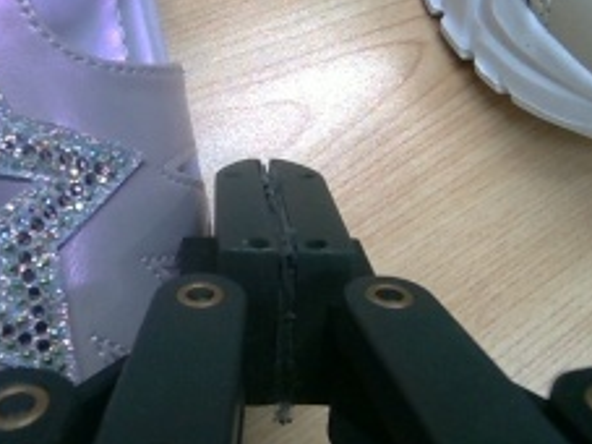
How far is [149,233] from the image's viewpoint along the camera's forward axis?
3.48 inches

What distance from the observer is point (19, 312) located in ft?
0.283

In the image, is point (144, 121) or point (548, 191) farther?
point (548, 191)

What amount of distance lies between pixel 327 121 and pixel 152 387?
9.4cm

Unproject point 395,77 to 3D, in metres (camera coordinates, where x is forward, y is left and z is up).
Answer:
(0.150, -0.025, 0.037)

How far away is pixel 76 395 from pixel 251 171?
5.4 cm

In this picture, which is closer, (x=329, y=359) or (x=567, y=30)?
(x=329, y=359)

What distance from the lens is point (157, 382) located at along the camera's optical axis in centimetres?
6.0

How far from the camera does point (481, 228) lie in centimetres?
14.3

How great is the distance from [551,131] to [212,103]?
0.299 feet

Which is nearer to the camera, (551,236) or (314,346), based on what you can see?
(314,346)

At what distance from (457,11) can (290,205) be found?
87 mm

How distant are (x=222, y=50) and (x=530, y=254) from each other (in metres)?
0.090

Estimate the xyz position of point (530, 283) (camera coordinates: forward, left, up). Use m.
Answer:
(0.142, -0.055, -0.015)

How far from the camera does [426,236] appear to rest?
13.8 centimetres

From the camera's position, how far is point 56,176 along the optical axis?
91 mm

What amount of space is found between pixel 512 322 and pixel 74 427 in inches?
4.25

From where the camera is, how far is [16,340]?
0.279 ft

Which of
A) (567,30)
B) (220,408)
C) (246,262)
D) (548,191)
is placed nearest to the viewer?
(220,408)

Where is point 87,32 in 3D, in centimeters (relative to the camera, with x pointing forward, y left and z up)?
(9.5, 3.7, 3.3)

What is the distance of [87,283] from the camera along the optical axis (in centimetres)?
9.2

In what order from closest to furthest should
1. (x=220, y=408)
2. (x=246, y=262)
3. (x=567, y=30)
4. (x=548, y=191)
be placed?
(x=220, y=408) → (x=246, y=262) → (x=567, y=30) → (x=548, y=191)

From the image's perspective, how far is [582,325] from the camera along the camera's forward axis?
14.3 centimetres
